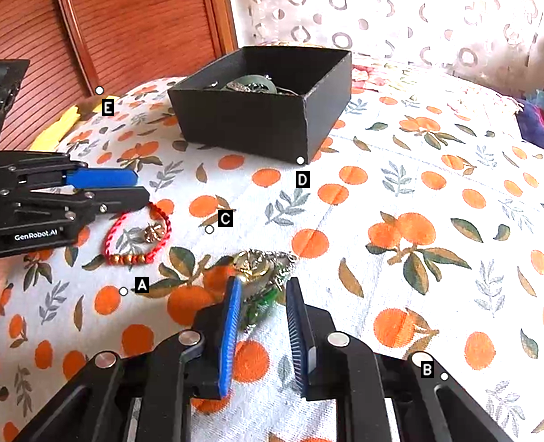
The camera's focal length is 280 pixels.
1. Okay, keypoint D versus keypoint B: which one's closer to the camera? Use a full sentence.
Comparing keypoint D and keypoint B, the smaller distance from the camera belongs to keypoint B.
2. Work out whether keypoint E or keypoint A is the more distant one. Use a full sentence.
Of the pair keypoint E and keypoint A, the one farther out is keypoint E.
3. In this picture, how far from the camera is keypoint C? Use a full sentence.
The distance between the lens and keypoint C is 171 millimeters.
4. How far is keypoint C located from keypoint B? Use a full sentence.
Measured in 3D, the distance from keypoint C to keypoint B is 149 millimeters.
